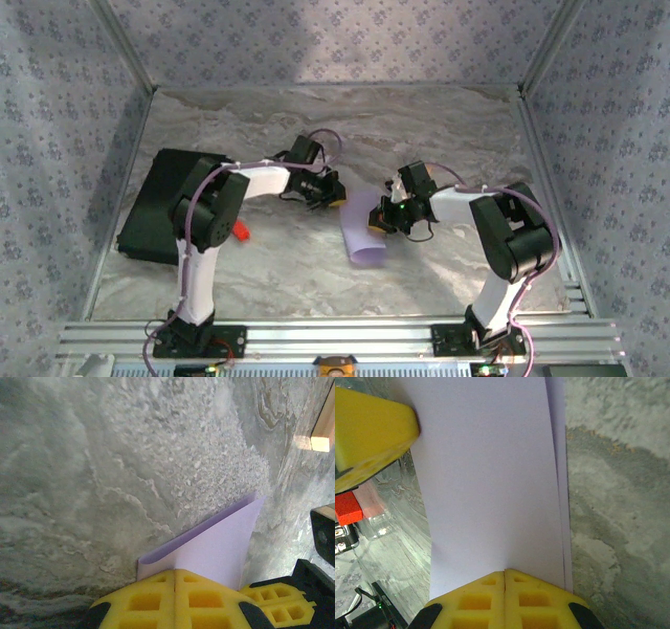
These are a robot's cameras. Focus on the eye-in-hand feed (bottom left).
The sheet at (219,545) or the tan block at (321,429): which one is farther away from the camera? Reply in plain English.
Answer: It would be the tan block.
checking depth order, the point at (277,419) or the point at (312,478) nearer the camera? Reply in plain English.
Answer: Pretty sure it's the point at (277,419).
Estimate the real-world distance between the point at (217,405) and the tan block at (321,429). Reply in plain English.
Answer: Roughly 16 cm.
